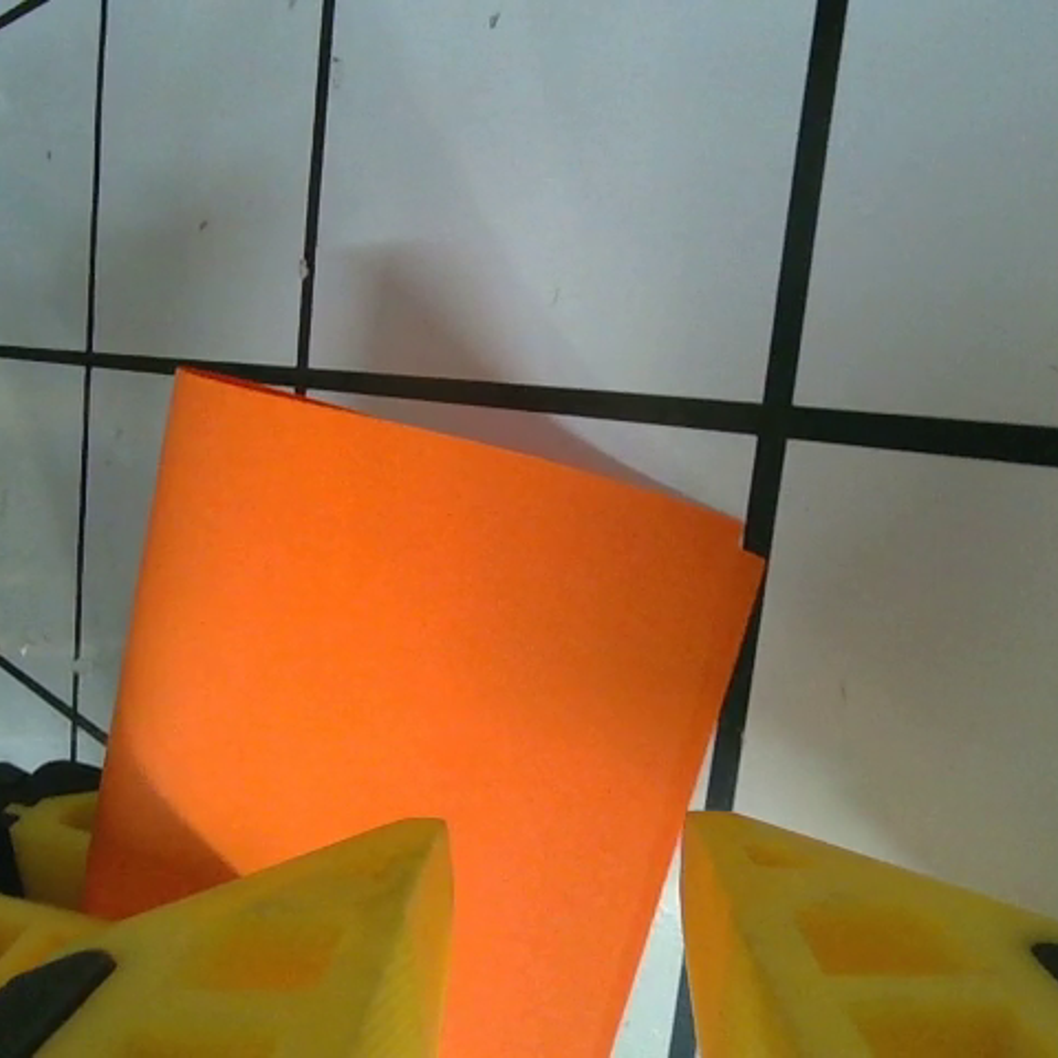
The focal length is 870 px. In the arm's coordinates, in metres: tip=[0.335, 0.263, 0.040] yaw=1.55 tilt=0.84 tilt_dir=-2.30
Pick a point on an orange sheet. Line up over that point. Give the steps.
Orange sheet: pixel (395, 622)
Going straight down, the gripper lands at: (693, 807)
Offset right in the image: about -0.035 m
Offset up in the image: about 0.024 m
Image right, in the arm's axes = (cos(yaw), sin(yaw)) = (cos(1.55), sin(1.55)) = (0.021, 1.000)
Image up, in the arm's axes = (-sin(yaw), cos(yaw)) = (-1.000, 0.021)
Move = offset right * image right + offset up * image up = -0.035 * (0.021, 1.000) + 0.024 * (-1.000, 0.021) = (-0.025, -0.034) m
Target = tip + move = (0.335, 0.263) + (-0.025, -0.034) = (0.310, 0.229) m
Length of the move = sqrt((-0.025)^2 + (-0.034)^2) = 0.042 m
Already lined up (within 0.02 m)? 0.042 >= 0.02, so no
